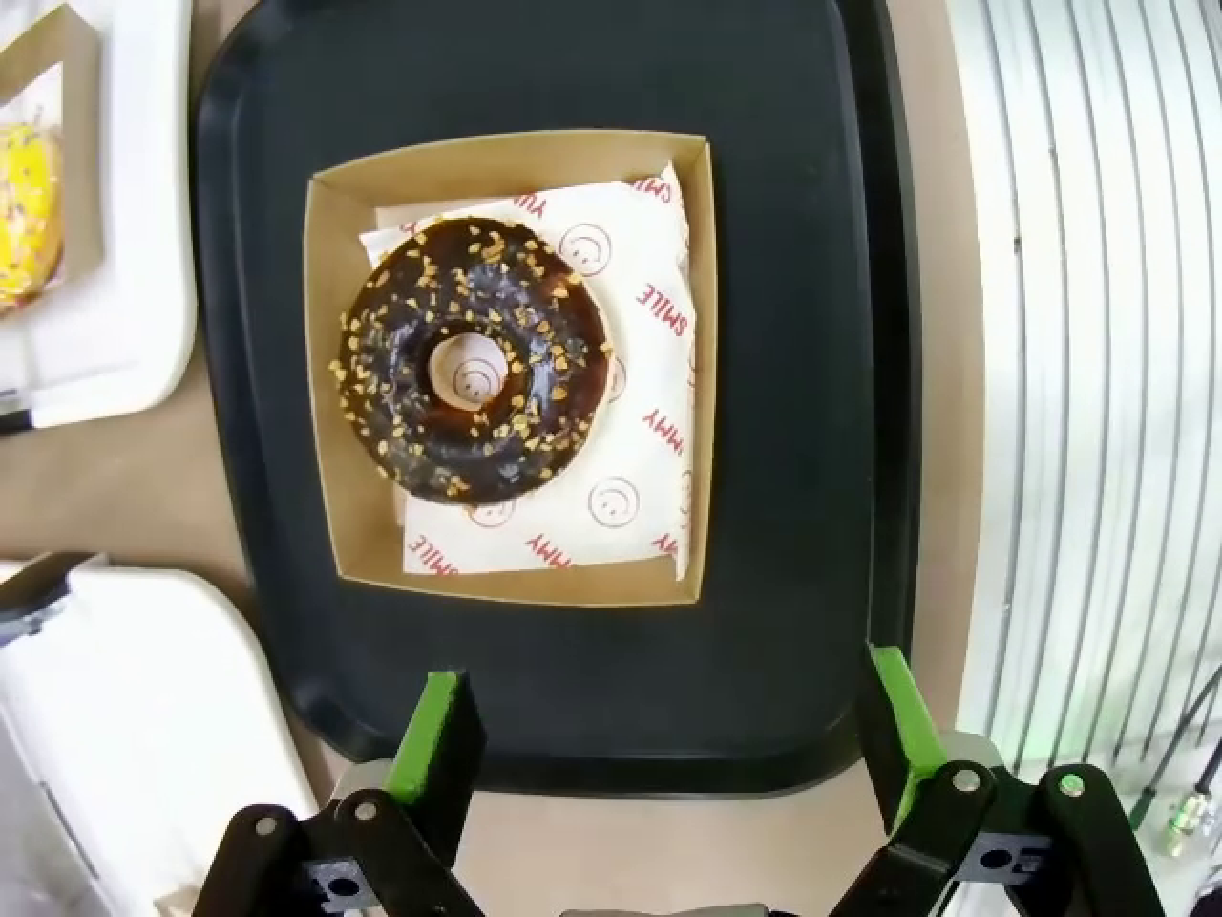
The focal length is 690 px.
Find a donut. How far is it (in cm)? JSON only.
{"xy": [472, 276], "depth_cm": 20.5}
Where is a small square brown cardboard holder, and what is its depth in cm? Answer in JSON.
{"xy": [506, 163], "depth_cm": 20.8}
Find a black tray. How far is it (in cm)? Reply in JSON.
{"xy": [718, 696], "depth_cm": 26.2}
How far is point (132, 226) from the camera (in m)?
0.25
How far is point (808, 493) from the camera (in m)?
0.24
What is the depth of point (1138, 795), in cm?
36.9
